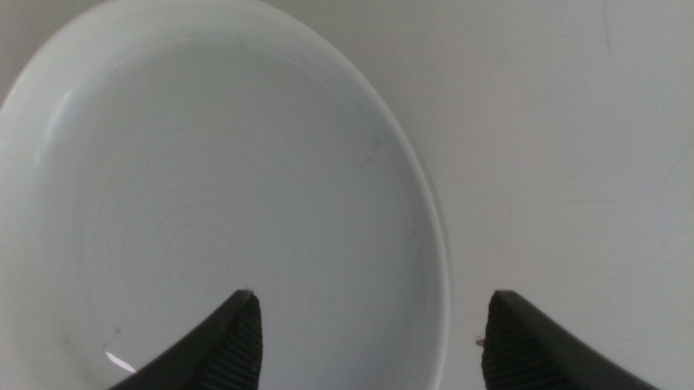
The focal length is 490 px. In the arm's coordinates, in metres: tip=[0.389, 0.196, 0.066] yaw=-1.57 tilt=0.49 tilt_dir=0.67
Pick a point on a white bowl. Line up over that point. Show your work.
White bowl: pixel (210, 169)
Spot straight below the gripper: (410, 296)
Error right in the picture ≈ -0.072 m
Error up in the picture ≈ 0.045 m
Picture right, in the arm's axes = (cos(yaw), sin(yaw)) = (cos(-1.57), sin(-1.57)) = (0.001, -1.000)
Picture up, in the arm's axes = (-sin(yaw), cos(yaw)) = (1.000, 0.001)
Move = error right × picture right + error up × picture up = -0.072 × (0.001, -1.000) + 0.045 × (1.000, 0.001) = (0.045, 0.072) m
New position = tip + move = (0.389, 0.196) + (0.045, 0.072) = (0.434, 0.268) m
Distance to move = √(0.045² + 0.072²) = 0.085 m
Already lined up (within 0.02 m)? 0.085 ≥ 0.02, so no
